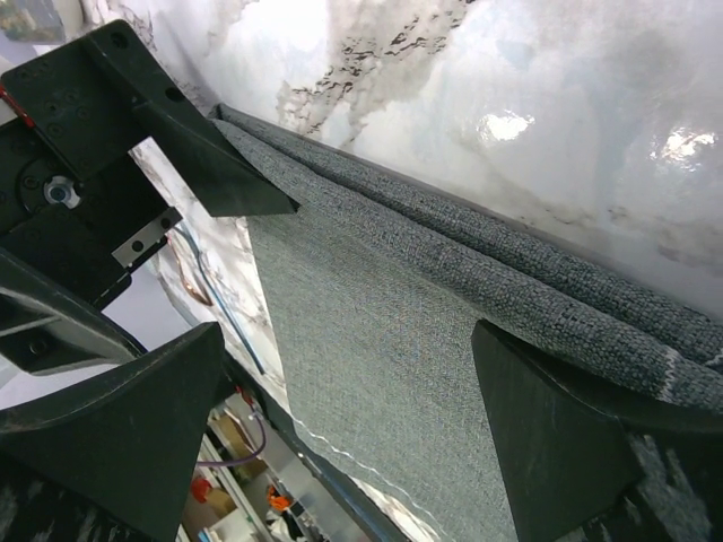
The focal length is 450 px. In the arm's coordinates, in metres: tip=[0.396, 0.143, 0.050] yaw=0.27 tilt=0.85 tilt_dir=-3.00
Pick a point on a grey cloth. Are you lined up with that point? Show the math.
Grey cloth: pixel (380, 276)
Spot straight below the gripper: (418, 281)
Offset right in the picture ≈ -0.021 m
Offset up in the picture ≈ -0.013 m
Picture right, in the arm's axes = (cos(yaw), sin(yaw)) = (cos(0.27), sin(0.27)) = (0.964, 0.267)
Picture up, in the arm's axes = (-sin(yaw), cos(yaw)) = (-0.267, 0.964)
Move = offset right · picture right + offset up · picture up = -0.021 · (0.964, 0.267) + (-0.013) · (-0.267, 0.964) = (-0.017, -0.018) m
New position = tip + move = (0.396, 0.143) + (-0.017, -0.018) = (0.379, 0.125) m
Distance to move = √((-0.017)² + (-0.018)²) = 0.025 m
Lined up (within 0.02 m)? 0.025 ≥ 0.02, so no
